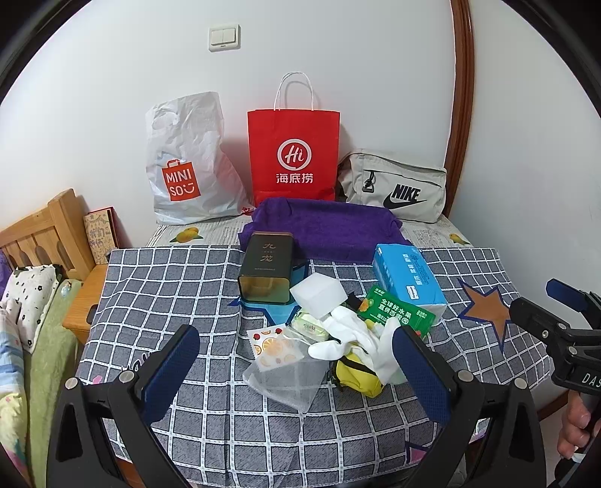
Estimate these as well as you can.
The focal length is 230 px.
### how far apart pixel column 485, row 259 and the blue tissue pack located at column 409, row 278
Report lengths in cm. Just the number.
34.1

### Quick sanity check: the checked cloth located at column 169, row 285 more than 80 cm out from the camera?
no

### Based on this photo, what's the distance between the checked cloth located at column 169, row 285 and the white foam block located at column 317, row 295? Report lengths in cm. Just the number.
28.7

### If I drew a straight line from the dark tin located at column 267, row 270 to the purple towel located at column 323, row 229, how long would it be? Report lengths in cm. Just the number.
24.8

### Can you tell how far pixel column 169, row 335 is from the camera? Report lengths in cm. Just the number.
30.4

### Tell me the distance from the camera to the purple towel located at column 323, row 229. Report lengths in cm. Just the number.
54.7

### Is the white foam block located at column 317, row 295 located more distant from the camera compared to the blue tissue pack located at column 409, row 278?
no

